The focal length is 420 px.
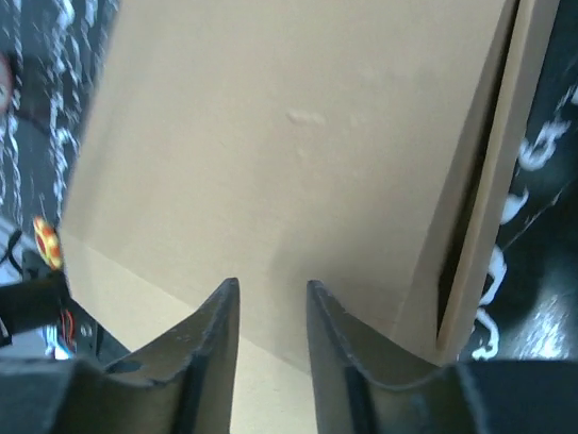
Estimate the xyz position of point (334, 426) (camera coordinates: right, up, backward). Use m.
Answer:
(0.008, -0.038, -0.075)

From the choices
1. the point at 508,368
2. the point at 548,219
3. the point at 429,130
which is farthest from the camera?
the point at 548,219

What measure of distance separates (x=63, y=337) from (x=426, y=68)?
0.544m

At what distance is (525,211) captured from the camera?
0.210 m

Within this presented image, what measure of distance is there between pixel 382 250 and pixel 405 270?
0.011 meters

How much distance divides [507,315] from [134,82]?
252 millimetres

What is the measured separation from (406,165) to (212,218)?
93mm

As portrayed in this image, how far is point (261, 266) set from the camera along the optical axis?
17.4 centimetres

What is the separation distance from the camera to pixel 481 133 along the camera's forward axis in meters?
0.151

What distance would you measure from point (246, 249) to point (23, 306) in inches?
16.07

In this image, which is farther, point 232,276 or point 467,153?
point 232,276

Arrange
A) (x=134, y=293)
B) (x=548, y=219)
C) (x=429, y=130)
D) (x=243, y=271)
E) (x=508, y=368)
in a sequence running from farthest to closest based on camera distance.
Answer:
1. (x=134, y=293)
2. (x=548, y=219)
3. (x=243, y=271)
4. (x=429, y=130)
5. (x=508, y=368)

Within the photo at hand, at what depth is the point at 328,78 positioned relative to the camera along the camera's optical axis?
0.174m

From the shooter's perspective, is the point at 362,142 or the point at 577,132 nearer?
the point at 362,142

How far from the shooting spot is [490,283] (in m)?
0.222

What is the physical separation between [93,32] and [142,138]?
0.846 feet

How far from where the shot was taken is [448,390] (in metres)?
0.035

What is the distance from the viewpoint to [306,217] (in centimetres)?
16.7

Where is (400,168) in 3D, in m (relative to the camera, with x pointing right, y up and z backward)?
(0.039, 0.017, -0.149)

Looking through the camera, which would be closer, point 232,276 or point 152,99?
point 232,276

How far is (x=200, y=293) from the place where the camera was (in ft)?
0.624

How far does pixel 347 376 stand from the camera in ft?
0.218

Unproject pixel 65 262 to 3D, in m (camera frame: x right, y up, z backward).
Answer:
(-0.163, -0.033, -0.296)
